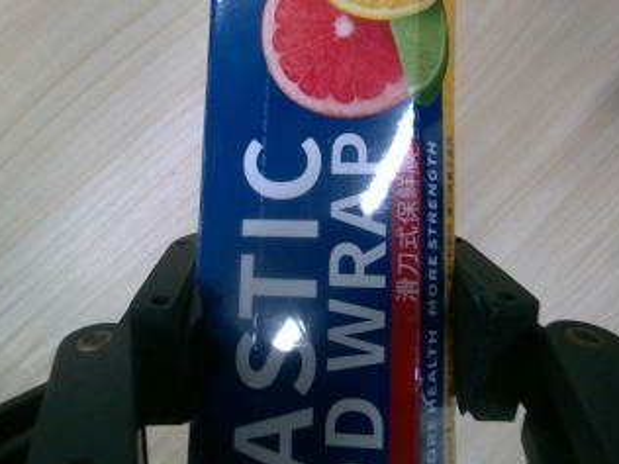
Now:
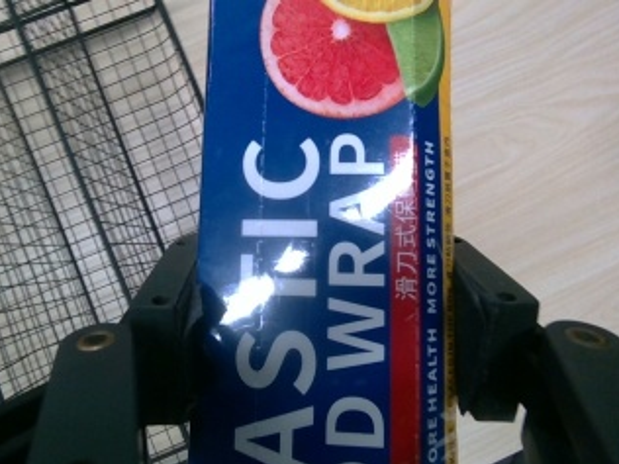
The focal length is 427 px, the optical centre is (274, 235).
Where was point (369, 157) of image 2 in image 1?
moved
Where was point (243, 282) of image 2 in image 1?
moved
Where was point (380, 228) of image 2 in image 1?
moved
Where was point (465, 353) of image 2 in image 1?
on the gripper
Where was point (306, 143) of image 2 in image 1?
moved
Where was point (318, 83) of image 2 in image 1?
moved
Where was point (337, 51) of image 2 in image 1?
moved
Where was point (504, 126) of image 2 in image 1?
hidden
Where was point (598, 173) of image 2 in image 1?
[486, 105]
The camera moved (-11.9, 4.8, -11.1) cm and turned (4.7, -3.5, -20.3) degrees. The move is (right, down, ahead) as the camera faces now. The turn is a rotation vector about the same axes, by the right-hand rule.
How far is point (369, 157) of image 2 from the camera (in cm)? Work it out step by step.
In image 1: it moved, so can't triangulate
Depth ≈ 8.1 cm
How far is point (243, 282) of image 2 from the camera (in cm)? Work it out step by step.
In image 1: it moved, so can't triangulate
Depth ≈ 8.1 cm
